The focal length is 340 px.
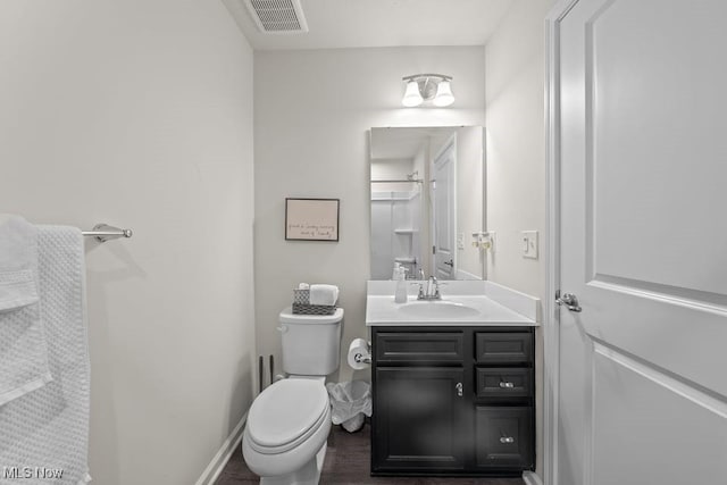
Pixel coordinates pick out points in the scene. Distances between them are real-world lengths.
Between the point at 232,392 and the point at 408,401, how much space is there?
3.29ft

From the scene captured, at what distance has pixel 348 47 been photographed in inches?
87.6

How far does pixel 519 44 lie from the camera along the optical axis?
1.71 meters

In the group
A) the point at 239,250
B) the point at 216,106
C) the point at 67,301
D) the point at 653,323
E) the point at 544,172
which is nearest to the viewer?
the point at 67,301

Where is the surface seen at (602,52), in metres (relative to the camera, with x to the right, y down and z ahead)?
(0.78, -0.62, 1.10)

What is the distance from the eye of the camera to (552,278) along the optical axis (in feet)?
4.61

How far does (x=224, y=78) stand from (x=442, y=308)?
5.83ft

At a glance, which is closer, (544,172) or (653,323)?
(653,323)

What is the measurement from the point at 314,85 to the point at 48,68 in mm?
1612

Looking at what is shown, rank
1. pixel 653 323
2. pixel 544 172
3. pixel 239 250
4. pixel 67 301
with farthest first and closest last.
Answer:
pixel 239 250
pixel 544 172
pixel 653 323
pixel 67 301

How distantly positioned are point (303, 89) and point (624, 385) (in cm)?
225

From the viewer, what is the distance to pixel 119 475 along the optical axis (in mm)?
1039

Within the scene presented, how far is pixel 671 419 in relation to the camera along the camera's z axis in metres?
0.88

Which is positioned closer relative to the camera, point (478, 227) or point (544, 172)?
point (544, 172)

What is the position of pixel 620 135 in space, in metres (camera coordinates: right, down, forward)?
(0.79, -0.33, 1.03)

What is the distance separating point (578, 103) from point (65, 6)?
1598mm

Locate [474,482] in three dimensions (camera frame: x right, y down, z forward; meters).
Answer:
(0.54, 1.17, 1.64)

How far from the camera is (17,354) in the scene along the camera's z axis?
0.64 metres

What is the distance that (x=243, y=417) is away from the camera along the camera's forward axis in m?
2.07

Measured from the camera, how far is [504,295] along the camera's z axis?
1.89 meters

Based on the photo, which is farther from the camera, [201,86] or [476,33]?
[476,33]

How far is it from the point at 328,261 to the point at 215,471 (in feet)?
4.19

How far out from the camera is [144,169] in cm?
118
